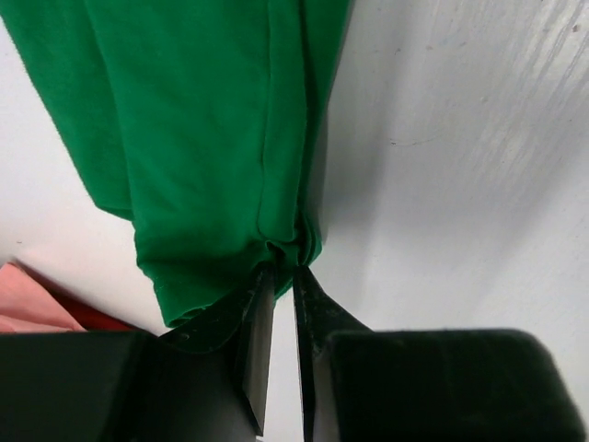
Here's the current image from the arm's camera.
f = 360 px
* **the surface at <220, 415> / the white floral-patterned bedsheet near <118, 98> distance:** no white floral-patterned bedsheet visible
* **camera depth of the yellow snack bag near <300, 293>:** not in the image
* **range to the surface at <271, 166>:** 0.118 meters
